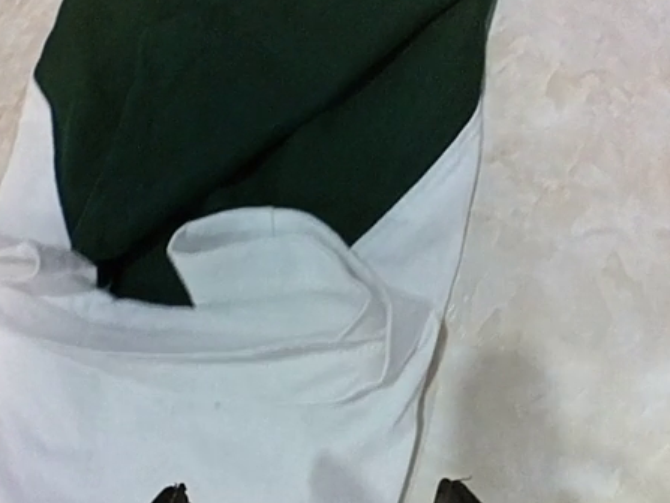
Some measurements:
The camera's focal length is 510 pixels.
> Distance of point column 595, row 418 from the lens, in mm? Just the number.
189
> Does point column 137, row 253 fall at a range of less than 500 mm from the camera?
Yep
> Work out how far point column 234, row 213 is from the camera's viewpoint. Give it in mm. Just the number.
220
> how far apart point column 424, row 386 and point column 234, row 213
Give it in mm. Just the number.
111
